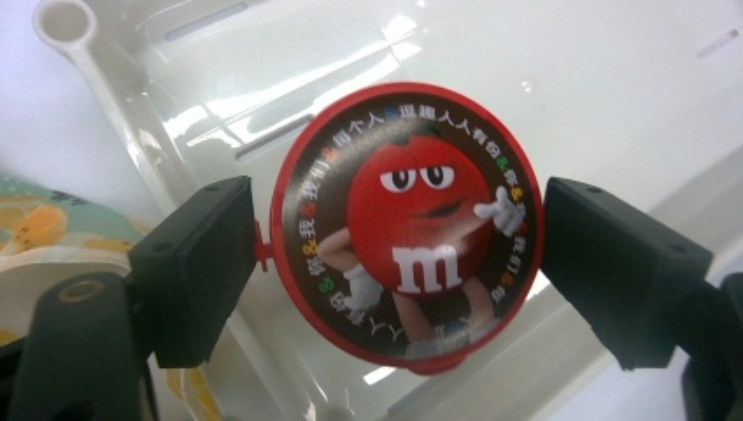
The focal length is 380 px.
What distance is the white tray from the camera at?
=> about 0.193 metres
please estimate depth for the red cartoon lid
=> about 0.076 metres
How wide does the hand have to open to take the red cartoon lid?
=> about 0.058 metres
